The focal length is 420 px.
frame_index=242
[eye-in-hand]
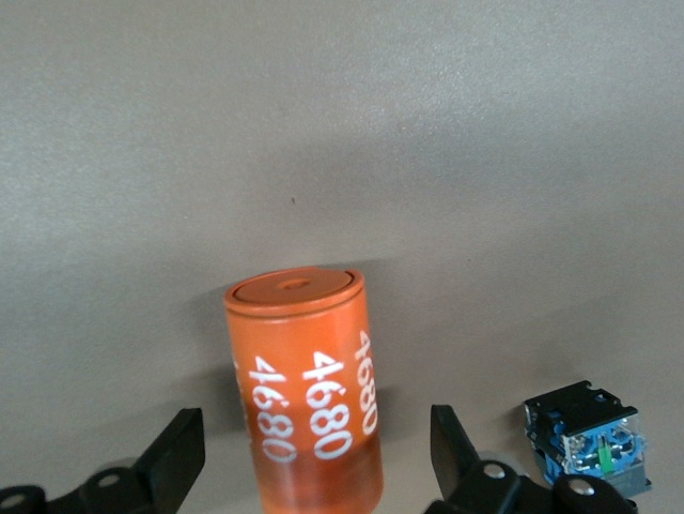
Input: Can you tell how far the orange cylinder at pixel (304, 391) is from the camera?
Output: approximately 121 mm
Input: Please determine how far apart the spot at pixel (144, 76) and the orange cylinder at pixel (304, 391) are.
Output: approximately 113 mm
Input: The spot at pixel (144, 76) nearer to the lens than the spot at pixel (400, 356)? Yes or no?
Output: yes
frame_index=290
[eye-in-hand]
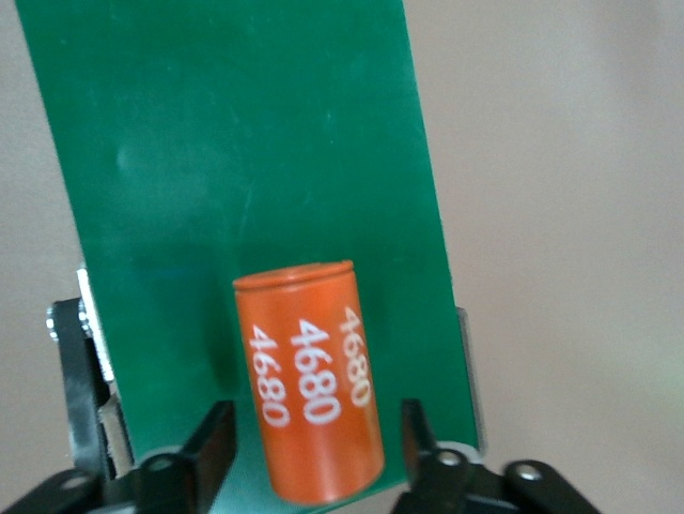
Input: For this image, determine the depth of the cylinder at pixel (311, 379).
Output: approximately 136 mm
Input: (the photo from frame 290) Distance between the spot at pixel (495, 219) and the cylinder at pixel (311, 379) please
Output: approximately 200 mm
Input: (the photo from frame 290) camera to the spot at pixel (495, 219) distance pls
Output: approximately 285 mm
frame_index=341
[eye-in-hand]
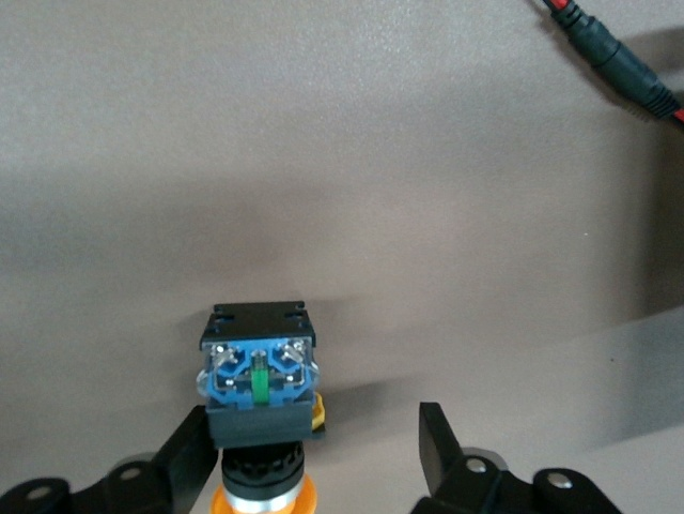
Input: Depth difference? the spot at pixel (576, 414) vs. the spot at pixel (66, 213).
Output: approximately 71 mm
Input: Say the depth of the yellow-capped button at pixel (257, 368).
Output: approximately 127 mm
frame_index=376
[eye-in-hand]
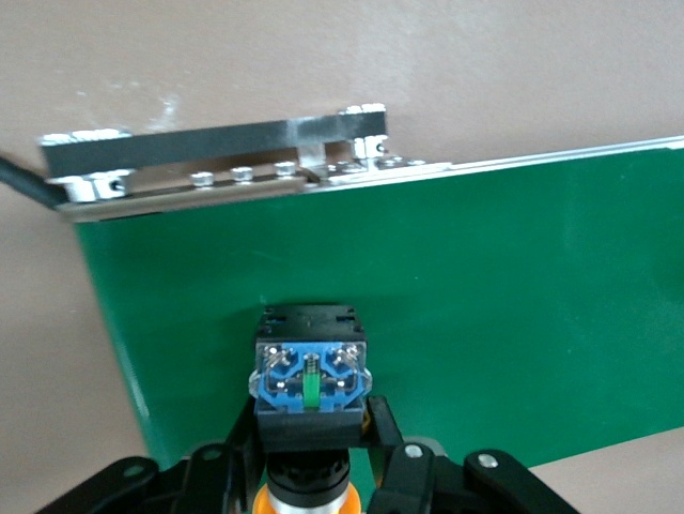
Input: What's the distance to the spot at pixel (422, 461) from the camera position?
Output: approximately 112 mm
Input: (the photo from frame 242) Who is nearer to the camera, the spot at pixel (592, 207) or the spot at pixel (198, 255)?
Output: the spot at pixel (198, 255)
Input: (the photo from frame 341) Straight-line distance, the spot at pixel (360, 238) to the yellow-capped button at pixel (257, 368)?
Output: approximately 57 mm
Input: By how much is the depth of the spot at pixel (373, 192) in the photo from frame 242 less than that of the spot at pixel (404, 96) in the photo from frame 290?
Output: 30 mm
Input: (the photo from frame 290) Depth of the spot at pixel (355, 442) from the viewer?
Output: approximately 143 mm
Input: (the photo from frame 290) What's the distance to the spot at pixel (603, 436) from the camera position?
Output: approximately 316 mm
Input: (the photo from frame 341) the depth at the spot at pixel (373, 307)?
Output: approximately 159 mm
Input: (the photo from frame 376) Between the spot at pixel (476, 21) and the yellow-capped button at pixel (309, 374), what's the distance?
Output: approximately 191 mm
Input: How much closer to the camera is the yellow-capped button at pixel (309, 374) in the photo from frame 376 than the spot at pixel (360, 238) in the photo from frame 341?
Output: 26 mm
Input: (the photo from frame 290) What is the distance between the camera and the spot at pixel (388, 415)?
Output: approximately 192 mm
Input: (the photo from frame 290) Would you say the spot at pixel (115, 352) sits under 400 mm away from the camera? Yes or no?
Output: yes
